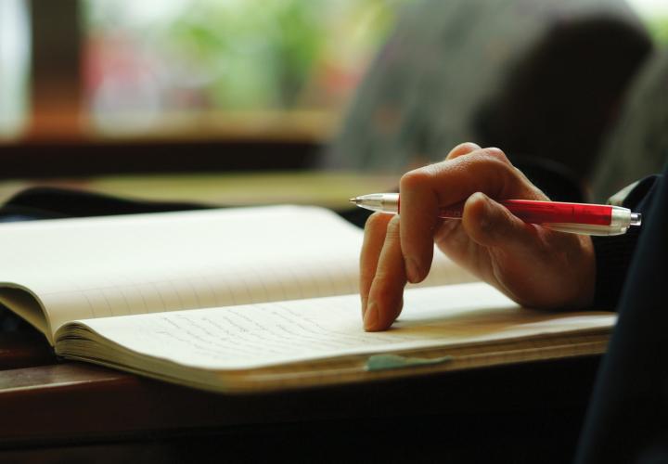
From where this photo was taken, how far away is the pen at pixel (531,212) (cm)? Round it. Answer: 66 centimeters
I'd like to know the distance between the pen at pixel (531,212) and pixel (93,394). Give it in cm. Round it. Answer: 22 centimeters
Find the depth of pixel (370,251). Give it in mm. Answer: 694 millimeters
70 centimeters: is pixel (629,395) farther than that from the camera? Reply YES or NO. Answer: NO
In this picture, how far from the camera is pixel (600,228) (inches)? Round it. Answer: 26 inches
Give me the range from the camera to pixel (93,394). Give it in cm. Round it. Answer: 59 centimeters
